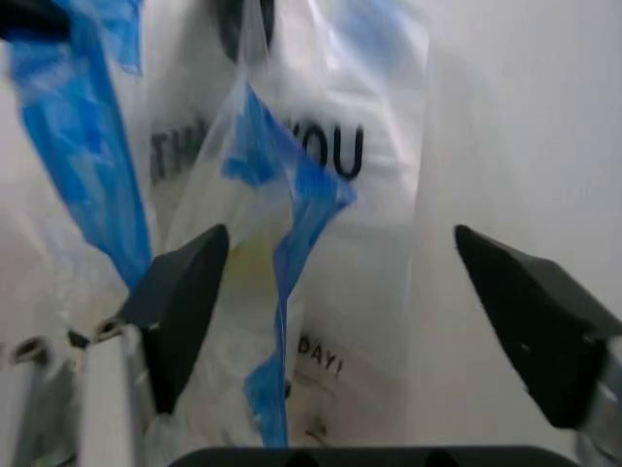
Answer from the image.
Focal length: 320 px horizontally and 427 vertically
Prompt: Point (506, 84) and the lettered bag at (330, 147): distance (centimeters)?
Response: 15.0 cm

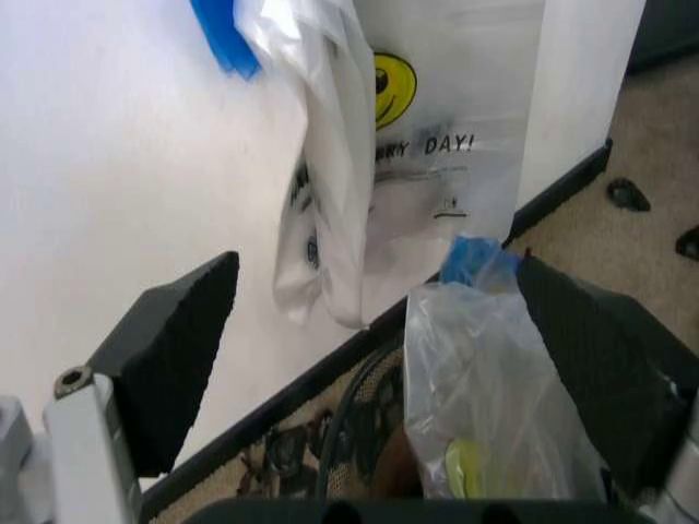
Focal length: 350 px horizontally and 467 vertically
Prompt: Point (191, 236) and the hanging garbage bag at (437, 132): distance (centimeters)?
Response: 27.0 cm

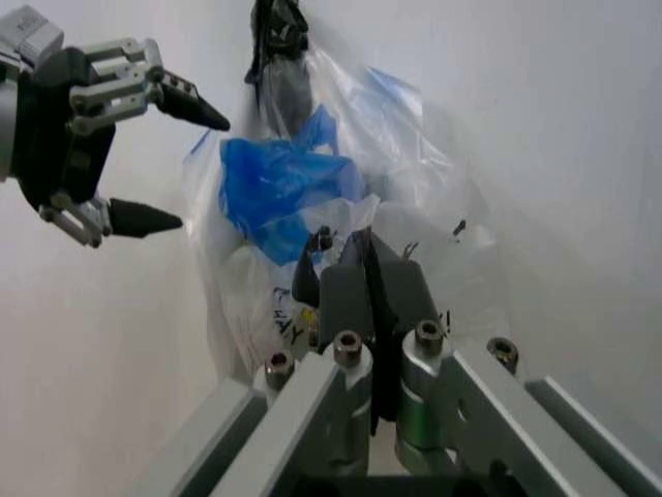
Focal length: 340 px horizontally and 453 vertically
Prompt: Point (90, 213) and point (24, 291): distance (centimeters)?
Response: 47.5 cm

